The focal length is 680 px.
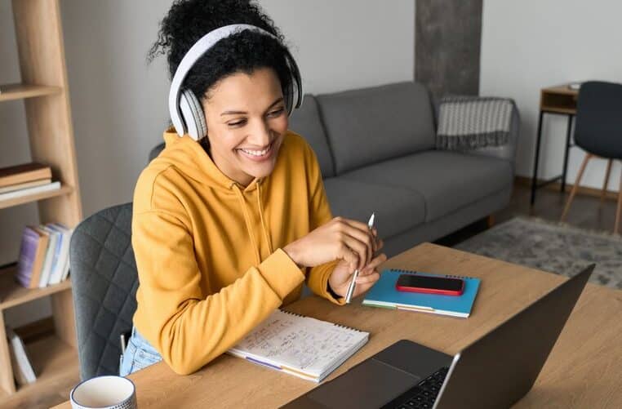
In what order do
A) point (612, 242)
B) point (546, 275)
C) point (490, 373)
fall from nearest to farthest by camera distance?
point (490, 373), point (546, 275), point (612, 242)

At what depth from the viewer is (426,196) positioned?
3277 mm

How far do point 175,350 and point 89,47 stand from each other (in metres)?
1.98

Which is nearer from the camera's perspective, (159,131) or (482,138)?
(159,131)

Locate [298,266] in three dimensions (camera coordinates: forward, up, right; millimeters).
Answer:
(1147, -105, -21)

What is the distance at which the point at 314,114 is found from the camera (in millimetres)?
3453

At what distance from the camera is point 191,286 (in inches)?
44.8

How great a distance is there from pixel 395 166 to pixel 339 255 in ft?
8.56

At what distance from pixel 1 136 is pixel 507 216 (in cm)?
286

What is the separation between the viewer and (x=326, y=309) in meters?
1.31

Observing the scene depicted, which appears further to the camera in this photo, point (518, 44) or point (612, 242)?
point (518, 44)

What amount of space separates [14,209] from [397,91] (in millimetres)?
2256

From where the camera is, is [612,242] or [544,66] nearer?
[612,242]

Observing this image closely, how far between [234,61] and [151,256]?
36 cm

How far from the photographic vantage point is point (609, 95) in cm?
355

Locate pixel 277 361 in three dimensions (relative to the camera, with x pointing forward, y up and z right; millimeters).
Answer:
(1088, -251, -53)

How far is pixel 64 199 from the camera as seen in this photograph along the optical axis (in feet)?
8.02

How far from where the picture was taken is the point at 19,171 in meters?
2.28

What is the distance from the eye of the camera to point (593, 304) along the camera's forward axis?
1303mm

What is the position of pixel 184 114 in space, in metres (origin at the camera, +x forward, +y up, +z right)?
(1.20, 0.16, -0.22)

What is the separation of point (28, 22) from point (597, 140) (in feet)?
9.37

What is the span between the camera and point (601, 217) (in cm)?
406

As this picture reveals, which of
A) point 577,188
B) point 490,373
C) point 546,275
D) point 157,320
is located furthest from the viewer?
point 577,188
